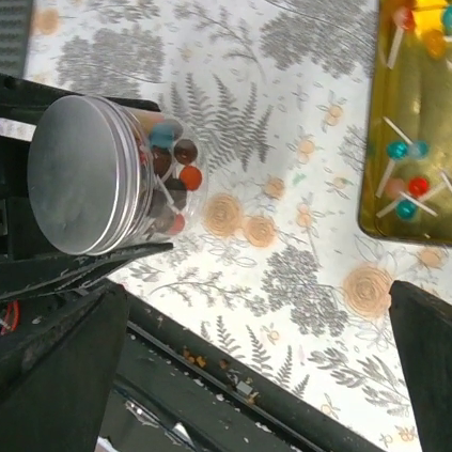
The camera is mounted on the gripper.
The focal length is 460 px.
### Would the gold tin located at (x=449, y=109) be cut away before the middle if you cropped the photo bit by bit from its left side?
no

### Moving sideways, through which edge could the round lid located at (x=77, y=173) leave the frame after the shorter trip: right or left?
left

